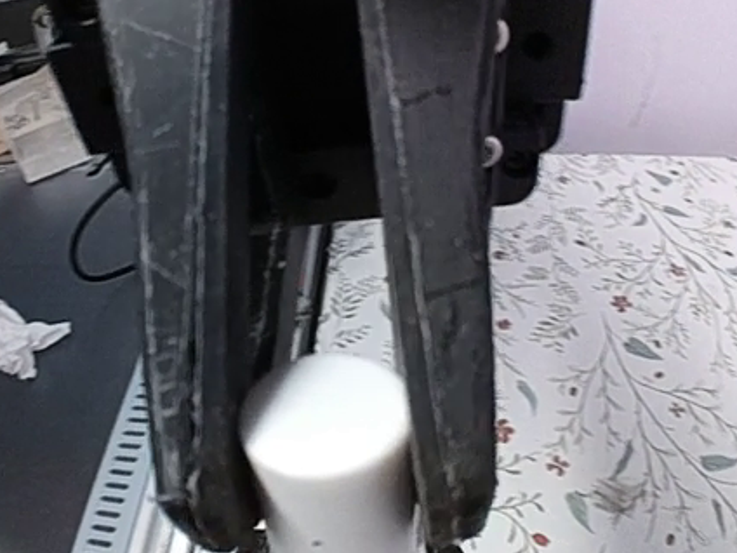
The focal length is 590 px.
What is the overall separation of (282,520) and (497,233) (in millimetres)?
505

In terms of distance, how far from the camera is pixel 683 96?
634 millimetres

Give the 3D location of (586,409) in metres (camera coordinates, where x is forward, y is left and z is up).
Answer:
(0.392, -0.153, -0.094)

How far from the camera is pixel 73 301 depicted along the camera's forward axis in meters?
0.501

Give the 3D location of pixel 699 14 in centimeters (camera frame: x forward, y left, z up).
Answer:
(56.2, -38.4, 29.4)

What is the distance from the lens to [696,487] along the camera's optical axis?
13.20 inches

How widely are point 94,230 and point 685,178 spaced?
25.34 inches

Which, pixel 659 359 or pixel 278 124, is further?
pixel 659 359

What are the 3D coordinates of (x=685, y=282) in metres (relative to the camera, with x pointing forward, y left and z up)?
(0.472, -0.279, -0.008)

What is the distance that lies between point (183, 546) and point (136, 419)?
0.111 meters

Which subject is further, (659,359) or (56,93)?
(56,93)

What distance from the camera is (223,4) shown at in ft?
0.195

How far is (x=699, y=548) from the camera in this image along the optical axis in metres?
0.304

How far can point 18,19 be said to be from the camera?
97.0 cm

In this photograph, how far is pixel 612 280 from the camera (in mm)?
480

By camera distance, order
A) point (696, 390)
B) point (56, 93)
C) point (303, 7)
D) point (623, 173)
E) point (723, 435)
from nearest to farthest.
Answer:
1. point (303, 7)
2. point (723, 435)
3. point (696, 390)
4. point (623, 173)
5. point (56, 93)

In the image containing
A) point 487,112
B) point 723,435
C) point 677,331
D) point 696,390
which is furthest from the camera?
point 677,331

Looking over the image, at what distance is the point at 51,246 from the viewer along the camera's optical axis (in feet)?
1.857

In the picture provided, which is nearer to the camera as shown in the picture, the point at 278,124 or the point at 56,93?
the point at 278,124

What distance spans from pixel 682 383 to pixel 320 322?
28.6 cm

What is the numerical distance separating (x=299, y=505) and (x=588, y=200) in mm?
571

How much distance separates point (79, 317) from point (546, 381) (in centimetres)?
39.6

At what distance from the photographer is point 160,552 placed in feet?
1.080
